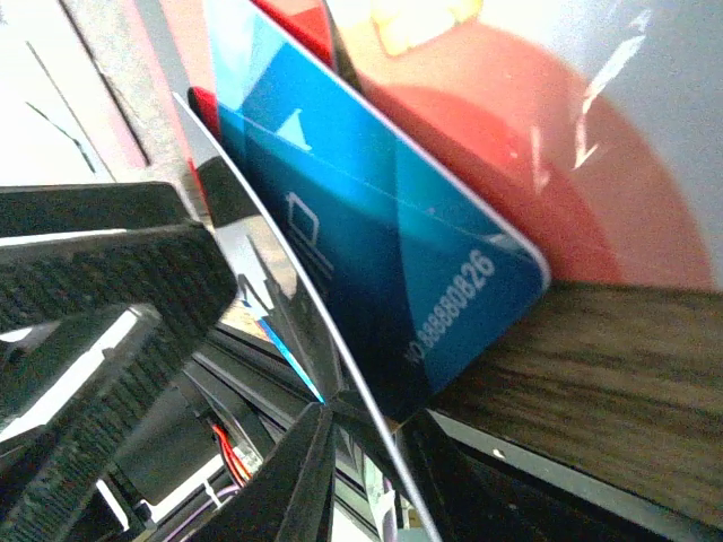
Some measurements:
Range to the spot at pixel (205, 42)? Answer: 2.4 in.
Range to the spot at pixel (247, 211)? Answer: 3.2 in.
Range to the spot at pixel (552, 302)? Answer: 1.7 in.
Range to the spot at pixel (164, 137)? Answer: 3.9 in.
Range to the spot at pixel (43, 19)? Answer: 4.6 in.
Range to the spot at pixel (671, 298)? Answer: 1.3 in.
